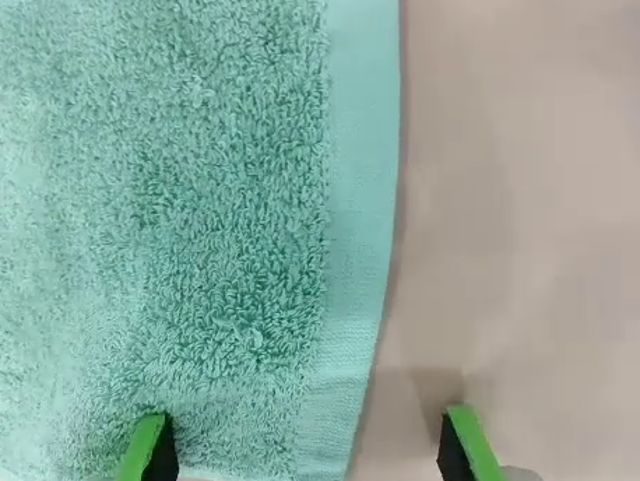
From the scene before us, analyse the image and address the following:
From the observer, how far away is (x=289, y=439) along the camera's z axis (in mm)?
145

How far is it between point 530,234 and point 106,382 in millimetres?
130

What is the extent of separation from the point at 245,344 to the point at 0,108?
0.097 m

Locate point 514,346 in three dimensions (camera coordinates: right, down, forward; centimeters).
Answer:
(5.6, 3.0, 13.6)

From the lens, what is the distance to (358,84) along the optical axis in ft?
0.388

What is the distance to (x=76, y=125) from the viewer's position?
12.0 cm

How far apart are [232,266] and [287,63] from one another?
5.3 centimetres

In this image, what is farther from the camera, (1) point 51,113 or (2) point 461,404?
(2) point 461,404

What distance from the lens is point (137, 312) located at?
0.134 meters

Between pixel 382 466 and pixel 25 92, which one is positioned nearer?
pixel 25 92

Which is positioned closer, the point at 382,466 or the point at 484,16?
the point at 484,16

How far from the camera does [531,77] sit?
0.117 meters

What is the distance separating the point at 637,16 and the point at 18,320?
20.1 cm

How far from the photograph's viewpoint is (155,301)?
0.133 m

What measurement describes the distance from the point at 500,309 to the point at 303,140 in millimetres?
70

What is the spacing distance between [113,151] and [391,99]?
0.071 m

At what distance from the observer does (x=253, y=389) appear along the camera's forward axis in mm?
140

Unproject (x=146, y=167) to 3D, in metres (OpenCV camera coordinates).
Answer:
(-0.044, -0.019, 0.124)

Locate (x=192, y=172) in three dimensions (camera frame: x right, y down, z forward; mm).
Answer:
(-32, -17, 124)

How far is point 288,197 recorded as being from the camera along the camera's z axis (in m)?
0.126

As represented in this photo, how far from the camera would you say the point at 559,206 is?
125 mm
